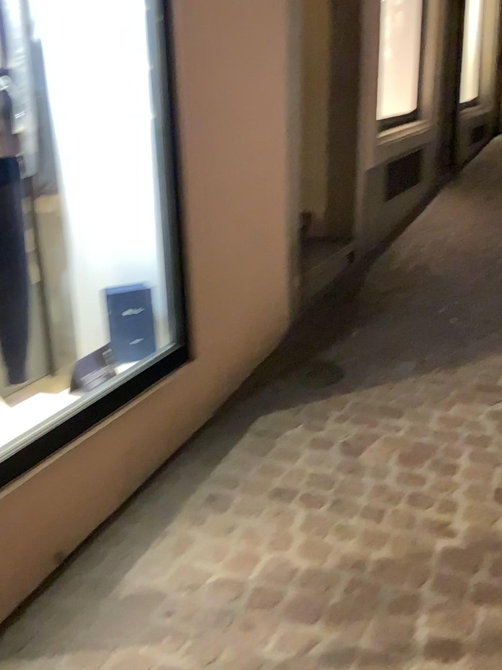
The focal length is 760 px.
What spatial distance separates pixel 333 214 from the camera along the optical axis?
15.2 feet

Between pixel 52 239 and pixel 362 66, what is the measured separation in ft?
6.84

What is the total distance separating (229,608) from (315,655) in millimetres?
257

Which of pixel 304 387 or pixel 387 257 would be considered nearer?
pixel 304 387

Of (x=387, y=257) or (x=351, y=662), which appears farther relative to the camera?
(x=387, y=257)

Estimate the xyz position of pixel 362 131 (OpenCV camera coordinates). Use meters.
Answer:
(0.66, -1.20, 4.57)

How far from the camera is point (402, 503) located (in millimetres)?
2286

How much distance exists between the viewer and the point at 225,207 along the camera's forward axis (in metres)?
2.90

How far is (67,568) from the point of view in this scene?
6.66ft

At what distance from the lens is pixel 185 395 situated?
2695 mm

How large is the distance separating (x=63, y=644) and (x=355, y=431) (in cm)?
133

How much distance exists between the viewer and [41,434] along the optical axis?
6.58 ft

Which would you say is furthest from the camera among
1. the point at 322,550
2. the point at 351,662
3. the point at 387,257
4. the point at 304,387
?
the point at 387,257

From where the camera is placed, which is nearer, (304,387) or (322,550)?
(322,550)

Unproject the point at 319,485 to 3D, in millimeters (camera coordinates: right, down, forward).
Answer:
(215, 473, 2403)

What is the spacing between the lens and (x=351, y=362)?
3.31m

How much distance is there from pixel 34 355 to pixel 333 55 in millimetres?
2370

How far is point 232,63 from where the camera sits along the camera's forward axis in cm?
288

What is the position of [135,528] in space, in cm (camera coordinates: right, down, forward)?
(-34, 56, 220)

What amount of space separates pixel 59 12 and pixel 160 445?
146cm

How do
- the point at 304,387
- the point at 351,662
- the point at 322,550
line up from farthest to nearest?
the point at 304,387
the point at 322,550
the point at 351,662

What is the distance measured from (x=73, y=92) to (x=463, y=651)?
2.05 meters

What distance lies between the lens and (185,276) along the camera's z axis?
267 centimetres
